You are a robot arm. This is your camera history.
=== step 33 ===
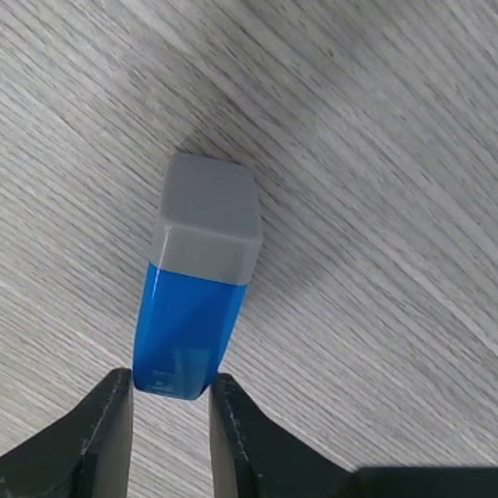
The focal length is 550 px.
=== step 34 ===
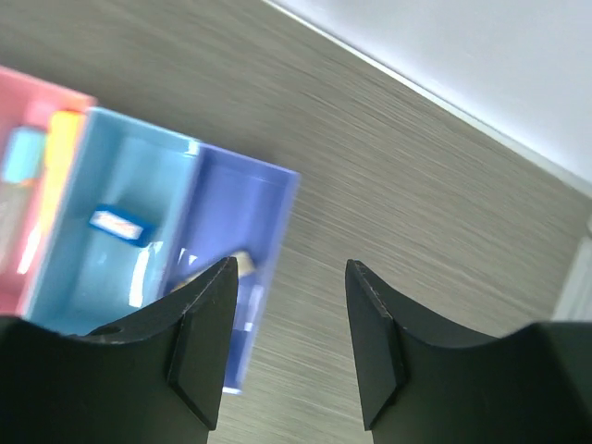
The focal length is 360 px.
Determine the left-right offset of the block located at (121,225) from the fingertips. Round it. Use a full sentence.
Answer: Laterally, the block located at (121,225) lies away from the gripper tips by 12cm to the left.
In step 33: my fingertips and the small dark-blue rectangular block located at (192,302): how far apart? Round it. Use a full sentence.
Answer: The gap from the gripper tips to the small dark-blue rectangular block located at (192,302) is around 4cm.
